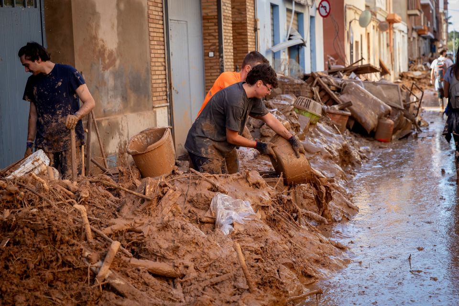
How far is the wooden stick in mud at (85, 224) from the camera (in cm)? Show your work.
Opposite edges: (76, 204), (92, 241)
Real size ≈ 28.9 cm
Size in the image = √((92 − 76)² + (241 − 204)²) = 40 px
Focal length ≈ 570 px
Depth = focal length × real size ÷ size in the image = 570 × 28.9 ÷ 40 = 411.8 cm
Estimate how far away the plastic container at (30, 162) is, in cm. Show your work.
Opposite edges: (6, 178), (44, 152)
Real size ≈ 39.9 cm
Size in the image = √((44 − 6)² + (178 − 152)²) = 46 px
Depth = focal length × real size ÷ size in the image = 570 × 39.9 ÷ 46 = 494.4 cm
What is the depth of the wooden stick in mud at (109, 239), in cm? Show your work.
Opposite edges: (90, 226), (132, 256)
Real size ≈ 36.8 cm
Size in the image = √((132 − 90)² + (256 − 226)²) = 52 px
Depth = focal length × real size ÷ size in the image = 570 × 36.8 ÷ 52 = 403.4 cm
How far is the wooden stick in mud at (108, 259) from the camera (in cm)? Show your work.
Opposite edges: (117, 240), (97, 283)
Real size ≈ 31.2 cm
Size in the image = √((117 − 97)² + (283 − 240)²) = 47 px
Depth = focal length × real size ÷ size in the image = 570 × 31.2 ÷ 47 = 378.4 cm
